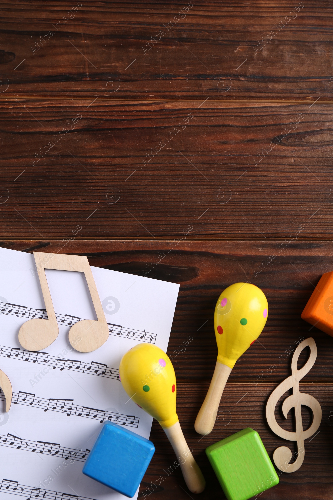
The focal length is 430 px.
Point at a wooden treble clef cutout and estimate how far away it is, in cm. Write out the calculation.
Location: (296, 404)
Edges: (286, 471), (306, 339)
Span in pixels = sqrt((306 - 286)^2 + (471 - 339)^2) = 134 px
True span ≈ 10.7 cm
Distance from the camera = focal length * true span / span in pixels = 430 * 10.7 / 134 = 34.3 cm
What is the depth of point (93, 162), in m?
0.354
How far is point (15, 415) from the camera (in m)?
0.333
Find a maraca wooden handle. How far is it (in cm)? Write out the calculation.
Location: (212, 400)
Edges: (200, 433), (224, 364)
Span in pixels = sqrt((224 - 200)^2 + (433 - 364)^2) = 73 px
True span ≈ 5.6 cm
Distance from the camera = focal length * true span / span in pixels = 430 * 5.6 / 73 = 33.0 cm
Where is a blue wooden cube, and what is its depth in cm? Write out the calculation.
Location: (119, 459)
Edges: (117, 491), (120, 427)
Span in pixels = sqrt((120 - 117)^2 + (491 - 427)^2) = 64 px
True span ≈ 4.6 cm
Distance from the camera = focal length * true span / span in pixels = 430 * 4.6 / 64 = 30.9 cm
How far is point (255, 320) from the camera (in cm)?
32.0
